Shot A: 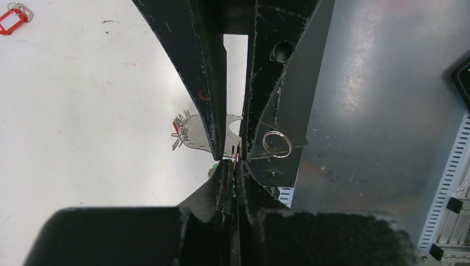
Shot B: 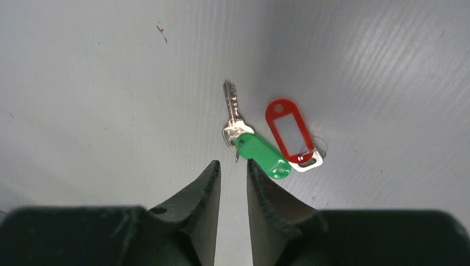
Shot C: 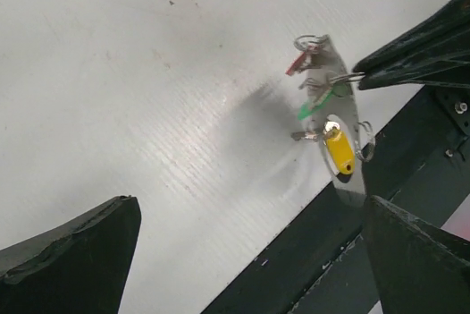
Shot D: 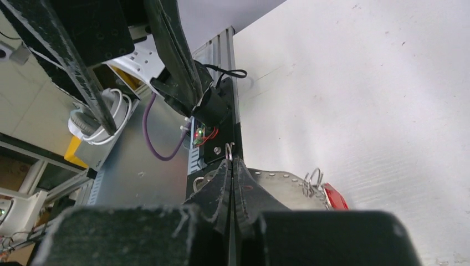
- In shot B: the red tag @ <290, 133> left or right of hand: Right
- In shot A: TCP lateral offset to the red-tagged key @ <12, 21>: Left by 334 mm
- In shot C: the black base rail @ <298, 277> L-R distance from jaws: Right by 46 mm
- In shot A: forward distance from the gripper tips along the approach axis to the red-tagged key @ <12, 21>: 273 mm
